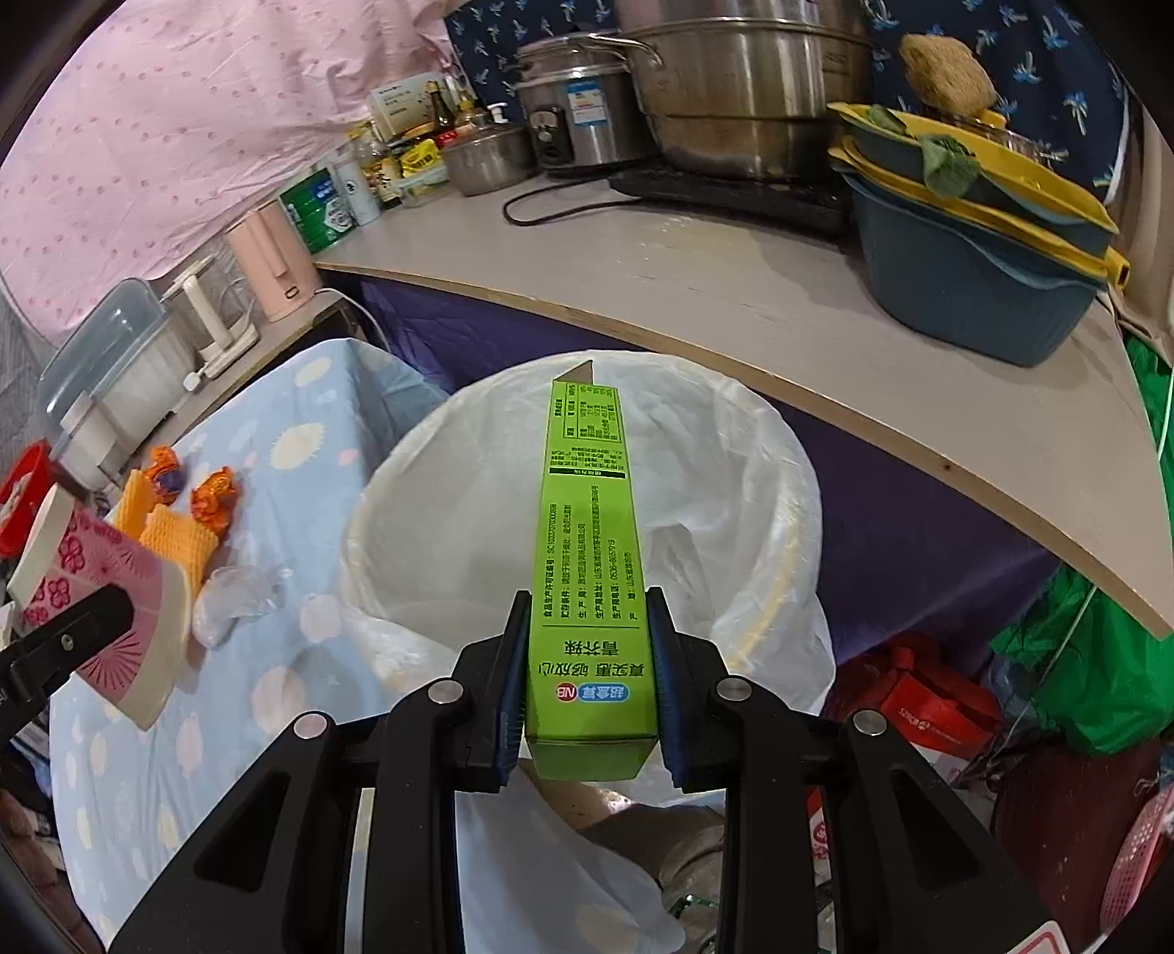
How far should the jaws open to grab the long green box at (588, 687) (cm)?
2.7 cm

